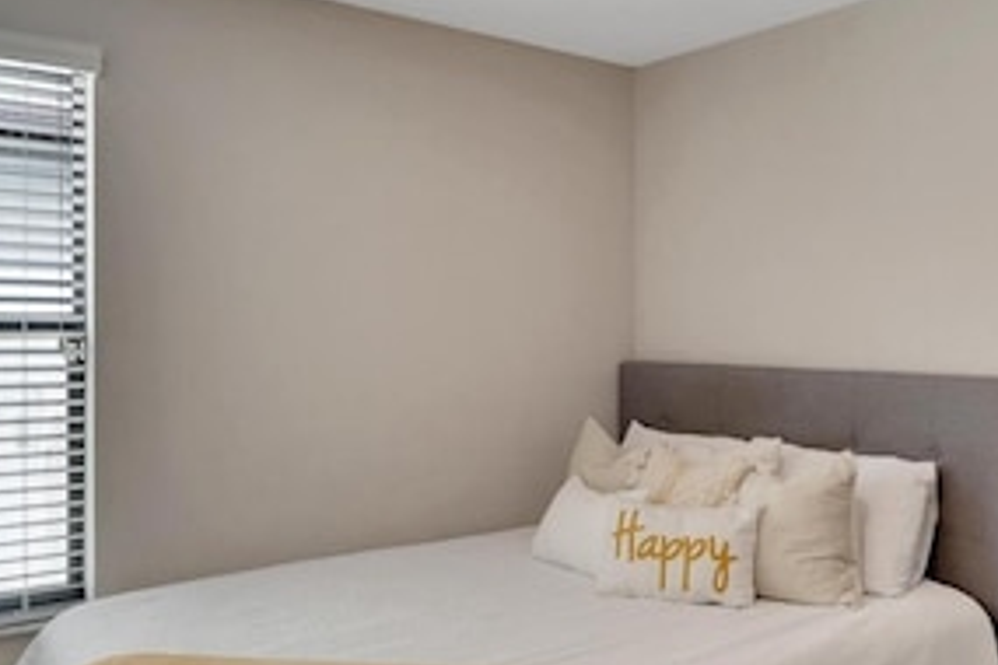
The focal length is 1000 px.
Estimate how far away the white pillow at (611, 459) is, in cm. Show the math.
Endpoints: (573, 446), (641, 471)
Actual size ≈ 24.7 cm
Size in pixels = sqrt((641 - 573)^2 + (471 - 446)^2) = 72 px
Distance = focal length * actual size / size in pixels = 1000 * 24.7 / 72 = 343.1 cm
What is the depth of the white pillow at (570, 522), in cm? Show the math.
Endpoints: (579, 478), (548, 564)
Actual size ≈ 28.1 cm
Size in pixels = sqrt((579 - 548)^2 + (564 - 478)^2) = 91 px
Distance = focal length * actual size / size in pixels = 1000 * 28.1 / 91 = 308.8 cm
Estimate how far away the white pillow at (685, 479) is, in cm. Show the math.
Endpoints: (639, 470), (754, 473)
Actual size ≈ 34.5 cm
Size in pixels = sqrt((754 - 639)^2 + (473 - 470)^2) = 115 px
Distance = focal length * actual size / size in pixels = 1000 * 34.5 / 115 = 300.0 cm
